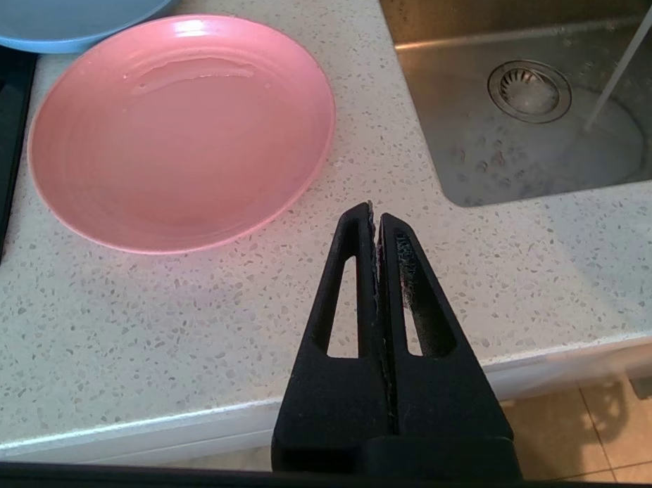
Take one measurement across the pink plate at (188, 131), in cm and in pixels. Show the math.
True size ≈ 20.2 cm
Opposite edges: (37, 188), (326, 79)
Size in pixels = √((326 − 37)² + (188 − 79)²) = 309 px
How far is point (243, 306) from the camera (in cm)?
27.3
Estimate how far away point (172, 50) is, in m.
0.364
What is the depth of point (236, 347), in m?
0.262
